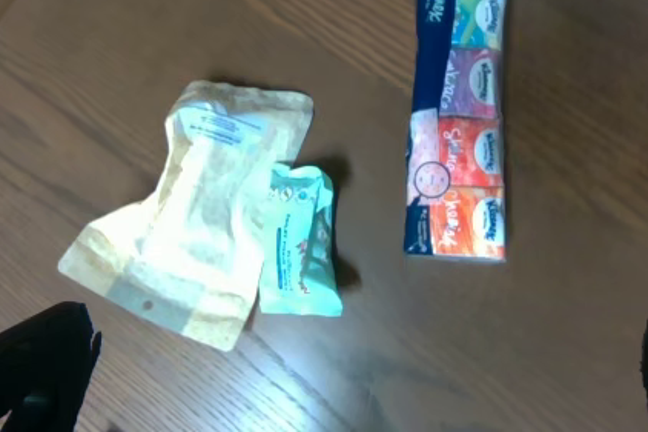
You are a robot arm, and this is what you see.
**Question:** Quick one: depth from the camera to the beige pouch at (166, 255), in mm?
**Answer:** About 420 millimetres.

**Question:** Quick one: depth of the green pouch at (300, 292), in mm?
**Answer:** About 390 millimetres.

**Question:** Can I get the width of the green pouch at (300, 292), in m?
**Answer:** Something like 0.053 metres.

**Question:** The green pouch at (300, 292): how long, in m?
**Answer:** Best guess, 0.117 metres.

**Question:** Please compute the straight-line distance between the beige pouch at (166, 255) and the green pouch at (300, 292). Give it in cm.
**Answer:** Close to 12.1 centimetres.

